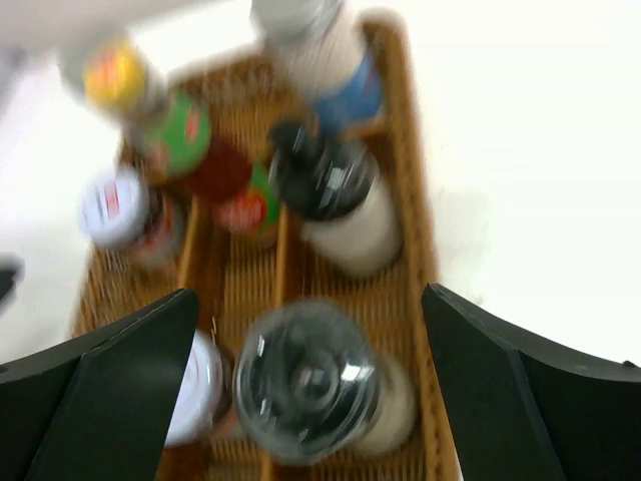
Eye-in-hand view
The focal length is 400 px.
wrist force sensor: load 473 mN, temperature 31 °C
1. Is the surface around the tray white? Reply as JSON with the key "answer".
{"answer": "yes"}
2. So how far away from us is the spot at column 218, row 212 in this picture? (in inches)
11.3 inches
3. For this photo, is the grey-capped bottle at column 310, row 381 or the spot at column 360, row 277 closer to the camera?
the grey-capped bottle at column 310, row 381
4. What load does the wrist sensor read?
The wrist sensor reads a load of 473 mN.
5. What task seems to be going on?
The gripper seems to be picking or placing bottles and jars in a wooden tray.
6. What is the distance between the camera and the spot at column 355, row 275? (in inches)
12.0 inches
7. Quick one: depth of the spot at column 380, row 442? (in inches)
9.3 inches
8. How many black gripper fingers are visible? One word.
Two
